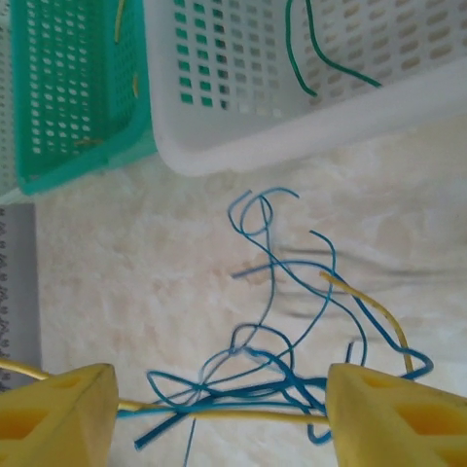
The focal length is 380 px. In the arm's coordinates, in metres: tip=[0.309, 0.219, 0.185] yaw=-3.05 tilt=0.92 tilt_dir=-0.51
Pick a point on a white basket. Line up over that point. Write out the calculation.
White basket: pixel (232, 106)
Spot straight below the gripper: (450, 303)
Error right in the picture ≈ -0.107 m
Error up in the picture ≈ 0.122 m
Picture right, in the arm's axes = (cos(yaw), sin(yaw)) = (cos(-3.05), sin(-3.05)) = (-0.996, -0.091)
Picture up, in the arm's axes = (-sin(yaw), cos(yaw)) = (0.091, -0.996)
Move = error right × picture right + error up × picture up = -0.107 × (-0.996, -0.091) + 0.122 × (0.091, -0.996) = (0.118, -0.112) m
Goal = tip + move = (0.309, 0.219) + (0.118, -0.112) = (0.427, 0.107) m
Length of the move = √(0.118² + (-0.112)²) = 0.163 m
Lined up to begin with (within 0.02 m)? 0.163 ≥ 0.02, so no
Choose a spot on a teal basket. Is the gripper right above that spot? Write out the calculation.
Teal basket: pixel (82, 122)
Spot straight below the gripper: (450, 303)
Error right in the picture ≈ -0.375 m
Error up in the picture ≈ 0.180 m
Picture right, in the arm's axes = (cos(yaw), sin(yaw)) = (cos(-3.05), sin(-3.05)) = (-0.996, -0.091)
Picture up, in the arm's axes = (-sin(yaw), cos(yaw)) = (0.091, -0.996)
Move = error right × picture right + error up × picture up = -0.375 × (-0.996, -0.091) + 0.180 × (0.091, -0.996) = (0.390, -0.145) m
Goal = tip + move = (0.309, 0.219) + (0.390, -0.145) = (0.699, 0.074) m
Length of the move = √(0.390² + (-0.145)²) = 0.416 m
Lined up (within 0.02 m)? 0.416 ≥ 0.02, so no
